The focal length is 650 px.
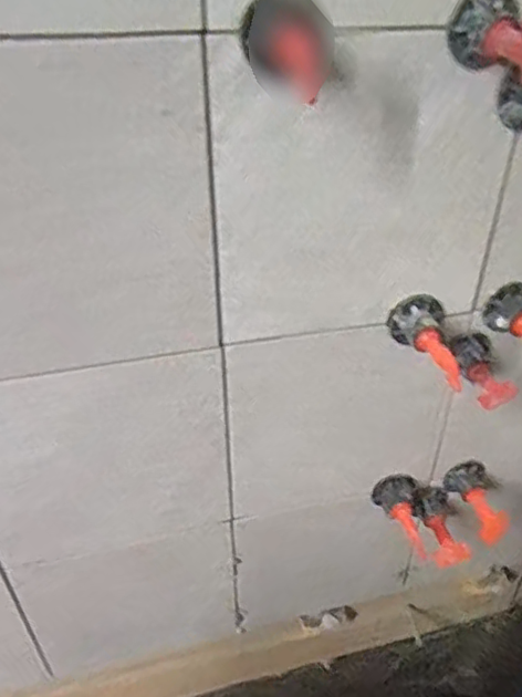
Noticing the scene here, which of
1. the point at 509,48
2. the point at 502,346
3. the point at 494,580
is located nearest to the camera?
the point at 509,48

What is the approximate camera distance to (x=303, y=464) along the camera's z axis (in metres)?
0.434

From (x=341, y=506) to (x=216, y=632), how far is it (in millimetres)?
167

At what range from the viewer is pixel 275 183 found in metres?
0.313

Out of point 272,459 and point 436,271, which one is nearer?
point 436,271

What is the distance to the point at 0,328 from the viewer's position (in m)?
0.328

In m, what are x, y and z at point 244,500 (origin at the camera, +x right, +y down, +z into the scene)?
(-0.011, 0.104, 0.441)

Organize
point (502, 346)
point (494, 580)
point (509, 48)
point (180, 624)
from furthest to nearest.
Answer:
point (494, 580), point (180, 624), point (502, 346), point (509, 48)

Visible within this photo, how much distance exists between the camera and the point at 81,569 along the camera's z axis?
0.433 meters

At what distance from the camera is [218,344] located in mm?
359

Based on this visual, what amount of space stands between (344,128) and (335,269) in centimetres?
7.1

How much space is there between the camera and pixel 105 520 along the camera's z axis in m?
0.415

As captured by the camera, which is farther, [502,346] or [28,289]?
[502,346]

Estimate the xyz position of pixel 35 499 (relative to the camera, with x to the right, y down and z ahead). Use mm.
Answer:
(-133, 90, 390)

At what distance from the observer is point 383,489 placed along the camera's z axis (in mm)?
465

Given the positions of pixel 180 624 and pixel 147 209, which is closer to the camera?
pixel 147 209

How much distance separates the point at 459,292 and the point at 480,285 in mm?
13

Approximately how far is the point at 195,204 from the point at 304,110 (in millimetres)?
64

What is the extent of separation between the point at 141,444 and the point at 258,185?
0.549 feet

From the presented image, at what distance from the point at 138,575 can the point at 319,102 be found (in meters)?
0.331

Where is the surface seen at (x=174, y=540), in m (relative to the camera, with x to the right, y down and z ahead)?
(-0.060, 0.132, 0.444)

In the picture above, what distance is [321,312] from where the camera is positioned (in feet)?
1.178

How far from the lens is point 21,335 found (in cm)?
33.2
